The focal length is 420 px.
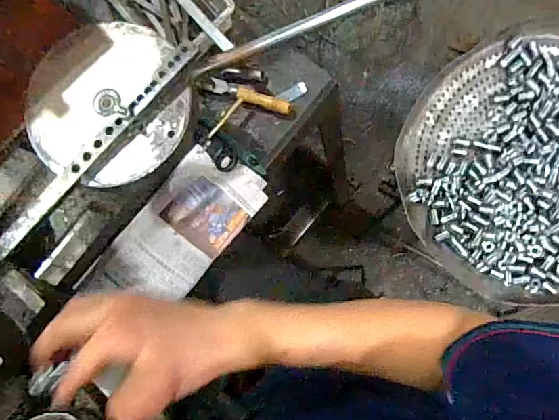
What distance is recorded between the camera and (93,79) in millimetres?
518

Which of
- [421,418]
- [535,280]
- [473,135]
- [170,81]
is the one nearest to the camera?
[421,418]

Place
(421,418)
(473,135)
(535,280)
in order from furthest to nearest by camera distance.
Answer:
(473,135) > (535,280) > (421,418)

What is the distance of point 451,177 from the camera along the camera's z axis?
0.598m

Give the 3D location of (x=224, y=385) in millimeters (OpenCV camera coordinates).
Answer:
(-44, 144, 335)

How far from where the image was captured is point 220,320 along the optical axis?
28.9cm

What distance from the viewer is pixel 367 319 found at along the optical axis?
31.5 centimetres

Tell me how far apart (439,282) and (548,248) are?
0.149 meters

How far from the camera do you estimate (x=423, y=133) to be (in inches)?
24.75

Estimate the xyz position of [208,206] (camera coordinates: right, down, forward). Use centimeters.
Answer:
(-9.5, -0.1, 59.2)

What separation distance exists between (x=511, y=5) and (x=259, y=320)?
150.5cm

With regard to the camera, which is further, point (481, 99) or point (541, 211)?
point (481, 99)

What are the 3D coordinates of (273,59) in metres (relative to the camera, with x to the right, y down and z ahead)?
(-0.006, -0.207, 0.621)

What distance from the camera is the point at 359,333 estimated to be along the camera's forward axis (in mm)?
308

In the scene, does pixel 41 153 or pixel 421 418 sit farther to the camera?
pixel 41 153

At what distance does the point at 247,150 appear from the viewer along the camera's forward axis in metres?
0.616

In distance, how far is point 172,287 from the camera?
595mm

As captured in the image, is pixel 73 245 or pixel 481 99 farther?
pixel 481 99

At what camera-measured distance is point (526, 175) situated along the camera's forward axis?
22.44 inches

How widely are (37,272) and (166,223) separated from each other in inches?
6.38

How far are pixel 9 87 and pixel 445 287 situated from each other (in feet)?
2.188

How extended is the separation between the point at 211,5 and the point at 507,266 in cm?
55.5

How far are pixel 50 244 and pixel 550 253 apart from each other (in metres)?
0.625
